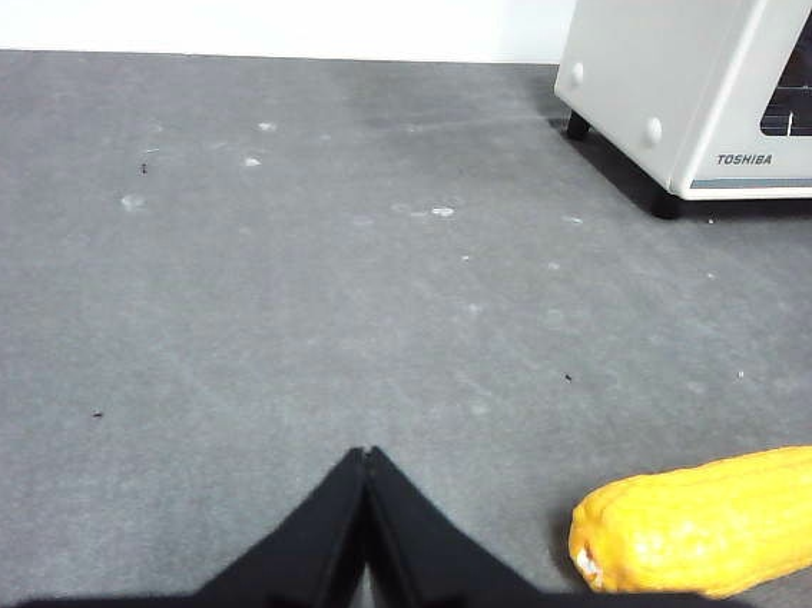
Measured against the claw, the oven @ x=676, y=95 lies right.
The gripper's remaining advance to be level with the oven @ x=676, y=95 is 13.7 in.
